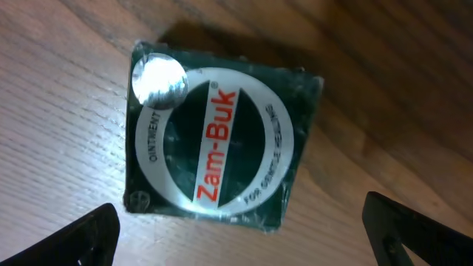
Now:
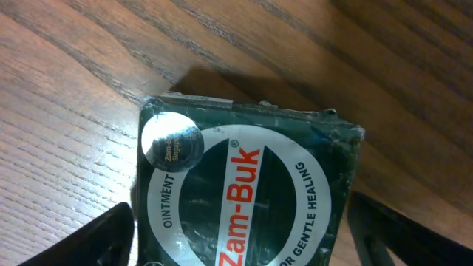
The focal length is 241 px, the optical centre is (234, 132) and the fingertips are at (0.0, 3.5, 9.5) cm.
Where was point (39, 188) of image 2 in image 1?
[27, 132]
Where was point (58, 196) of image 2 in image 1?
[46, 140]
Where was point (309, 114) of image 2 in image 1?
[281, 69]
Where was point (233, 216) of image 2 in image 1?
[211, 152]
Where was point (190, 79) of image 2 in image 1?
[175, 32]
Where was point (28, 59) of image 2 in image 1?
[15, 1]
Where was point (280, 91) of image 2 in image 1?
[258, 49]
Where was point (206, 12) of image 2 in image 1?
out of view
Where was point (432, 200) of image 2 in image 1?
[377, 151]
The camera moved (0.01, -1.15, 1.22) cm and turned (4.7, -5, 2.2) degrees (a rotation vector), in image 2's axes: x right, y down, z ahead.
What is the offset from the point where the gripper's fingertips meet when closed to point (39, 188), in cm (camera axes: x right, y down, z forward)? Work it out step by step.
Match in image 1: (27, 132)
Lens distortion: small
With the camera's turn undone = (27, 132) rotated by (-4.7, 5, -2.2) degrees = (61, 158)
Parallax in y = 158 - 188 = -30 px
Pixels from centre = 158 - 132 = 26 px
Depth = (focal length · move down - pixels from centre · move ahead) / parallax = (241 · (-1.15) - 26 · 1.22) / (-30) = (-277.15 - 31.72) / (-30) = -308.87 / (-30) = 10.3 cm
Right of the camera ≈ -8.5 cm
Down from the camera ≈ 2.5 cm
Offset = (right, down, depth) - fingertips = (-8.5, 2.5, 10.3) - (0.0, 3.5, 9.5) = (-8.5, -1.0, 0.8) cm
Between the fingers? no
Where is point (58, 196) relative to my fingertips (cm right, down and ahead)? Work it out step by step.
Match in image 1: (46, 140)
Lens distortion: small
With the camera's turn undone = (46, 140) rotated by (-4.7, 5, -2.2) degrees = (77, 165)
Parallax in y = 165 - 196 = -31 px
Pixels from centre = 165 - 132 = 33 px
Depth = (focal length · move down - pixels from centre · move ahead) / parallax = (241 · (-1.15) - 33 · 1.22) / (-31) = (-277.15 - 40.26) / (-31) = -317.41 / (-31) = 10.2 cm
Right of the camera = (x - centre x) · depth / focal length = (58 - 234) · 10.2 / 241 = -7.4 cm
Down from the camera = (y - centre y) · depth / focal length = (196 - 132) · 10.2 / 241 = 2.7 cm
Offset = (right, down, depth) - fingertips = (-7.4, 2.7, 10.2) - (0.0, 3.5, 9.5) = (-7.4, -0.8, 0.7) cm
Between the fingers? no
